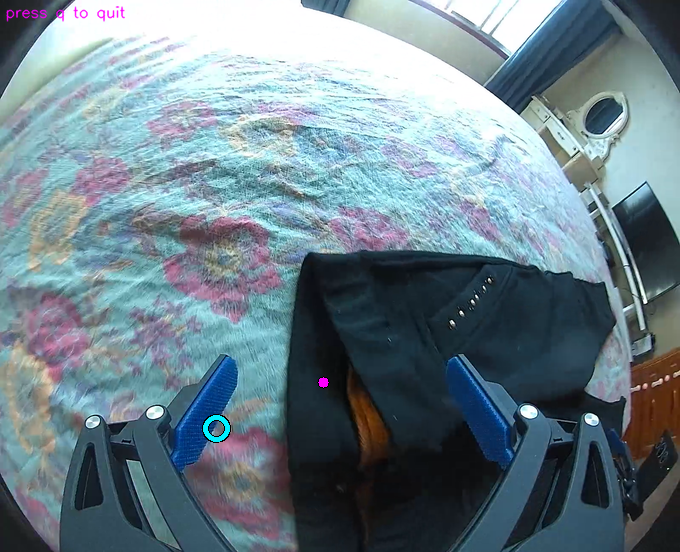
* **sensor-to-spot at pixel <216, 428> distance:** 11.3 cm.
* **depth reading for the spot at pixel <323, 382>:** 14.1 cm.
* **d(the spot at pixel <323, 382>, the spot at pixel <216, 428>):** 6.7 cm.
